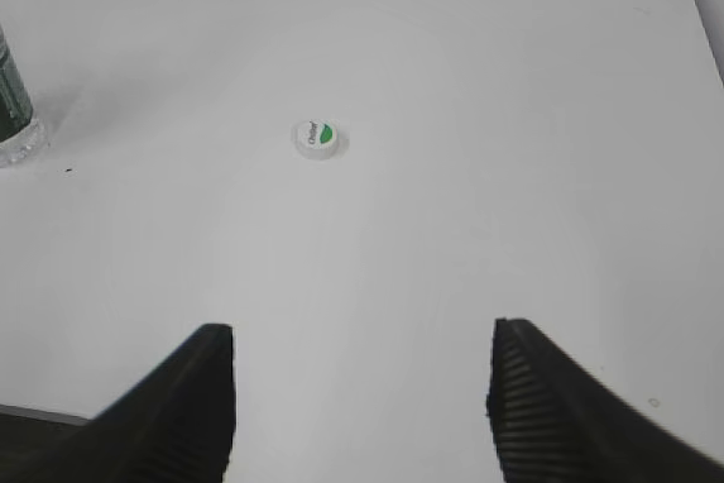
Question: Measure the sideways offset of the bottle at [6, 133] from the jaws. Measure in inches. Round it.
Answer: 9 in to the left, more or less.

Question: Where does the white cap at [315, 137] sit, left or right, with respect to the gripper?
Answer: Left, I think.

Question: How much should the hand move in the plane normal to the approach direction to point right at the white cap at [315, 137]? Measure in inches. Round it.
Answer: Go 1 in to the left and 2 in down.

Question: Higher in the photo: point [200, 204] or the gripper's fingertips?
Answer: In the photo, point [200, 204] appears higher than the gripper's fingertips.

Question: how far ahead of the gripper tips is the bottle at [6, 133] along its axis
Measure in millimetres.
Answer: Around 299 mm forward.

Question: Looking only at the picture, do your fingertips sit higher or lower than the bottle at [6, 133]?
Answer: The fingertips are lower in the picture.

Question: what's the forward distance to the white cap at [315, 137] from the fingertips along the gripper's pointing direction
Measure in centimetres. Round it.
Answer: The white cap at [315, 137] is 34 cm ahead.

